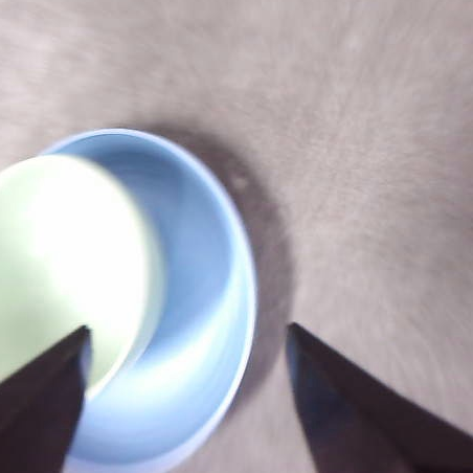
Is the bowl at pixel (162, 405) positioned to the left or right of the gripper in this frame?
A: right B: left
B: left
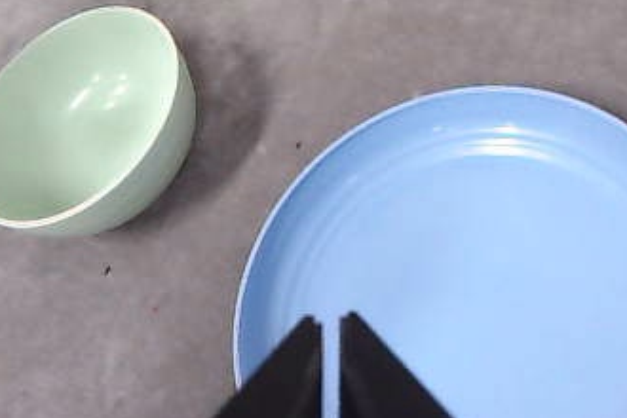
Is the bowl at pixel (80, 130) positioned to the left or right of the gripper in this frame?
A: left B: right
A: left
